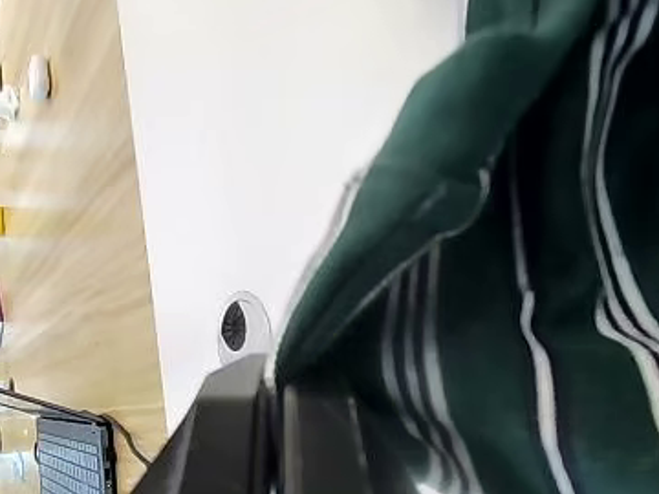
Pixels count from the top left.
distance camera point (634, 321)
I need it in centimetres. Digits only. 13.1
Say which is more distant from the camera: point (110, 299) or point (588, 114). point (110, 299)
depth of point (119, 134)
I need it in centimetres. Digits only. 51.0
Tell me how far it is between point (484, 24) and point (119, 134). I need it in centimetres. Digits only. 42.3
How far away from the viewer does point (594, 22) sit, in centimetres? Digits only. 14.3
